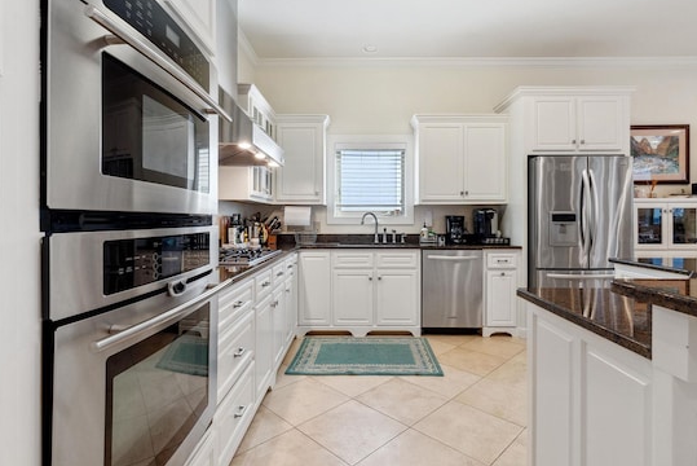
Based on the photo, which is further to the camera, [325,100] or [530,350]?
[325,100]

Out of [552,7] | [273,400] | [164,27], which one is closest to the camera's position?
[164,27]

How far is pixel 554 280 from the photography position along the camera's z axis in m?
3.26

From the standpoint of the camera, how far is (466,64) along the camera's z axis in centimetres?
394

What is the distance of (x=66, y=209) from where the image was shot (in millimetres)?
638

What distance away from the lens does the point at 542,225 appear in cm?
326

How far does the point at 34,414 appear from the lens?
0.60m

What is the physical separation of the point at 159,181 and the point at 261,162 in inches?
72.2

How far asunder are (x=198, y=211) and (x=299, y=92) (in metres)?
3.31

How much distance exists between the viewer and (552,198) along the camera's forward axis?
3.23 m

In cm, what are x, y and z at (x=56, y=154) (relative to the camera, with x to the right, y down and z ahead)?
(-51, -14, 61)

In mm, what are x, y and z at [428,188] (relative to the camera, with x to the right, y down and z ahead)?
(885, -491, 3731)

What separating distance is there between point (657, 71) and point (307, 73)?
13.6 ft

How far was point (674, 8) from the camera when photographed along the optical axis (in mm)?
2909

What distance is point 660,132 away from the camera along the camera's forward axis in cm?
391

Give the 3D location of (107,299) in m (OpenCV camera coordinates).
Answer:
(-0.50, 0.14, 0.74)

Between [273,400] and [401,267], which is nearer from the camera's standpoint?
[273,400]

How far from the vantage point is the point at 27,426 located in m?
0.59

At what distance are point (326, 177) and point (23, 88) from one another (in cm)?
351

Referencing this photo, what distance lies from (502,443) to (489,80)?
3705 mm

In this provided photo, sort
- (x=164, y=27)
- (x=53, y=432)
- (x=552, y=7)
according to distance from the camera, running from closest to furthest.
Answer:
(x=53, y=432)
(x=164, y=27)
(x=552, y=7)

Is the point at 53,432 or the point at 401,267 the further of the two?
the point at 401,267

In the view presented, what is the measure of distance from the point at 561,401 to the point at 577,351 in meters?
0.18
